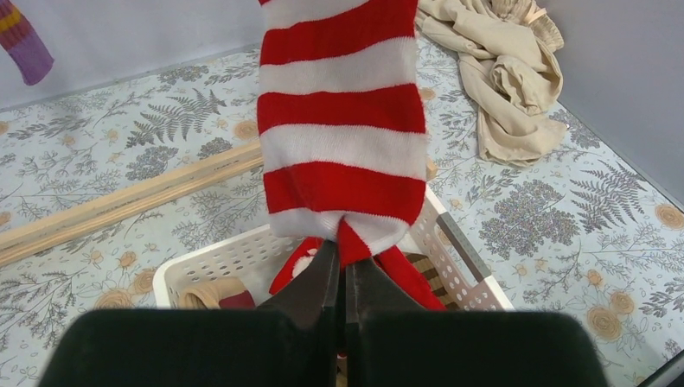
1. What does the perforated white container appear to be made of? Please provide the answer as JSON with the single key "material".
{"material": "plastic"}
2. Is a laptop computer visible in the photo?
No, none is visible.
3. Which one is closer up, pixel (334, 186) or pixel (653, 275)?
pixel (334, 186)
4. What is the depth value of the striped sock at (342, 112)? In centimeters, please.
12.7
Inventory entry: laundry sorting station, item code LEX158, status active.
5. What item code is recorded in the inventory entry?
LEX158
6. Find the depth of the white basket at (467, 259). In centimeters, please.
37.5
7. Where along the depth axis is pixel (528, 206), counting from the camera? In centimeters, please.
50.9
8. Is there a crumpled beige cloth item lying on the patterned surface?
Yes, a crumpled beige cloth item is lying on the patterned surface.
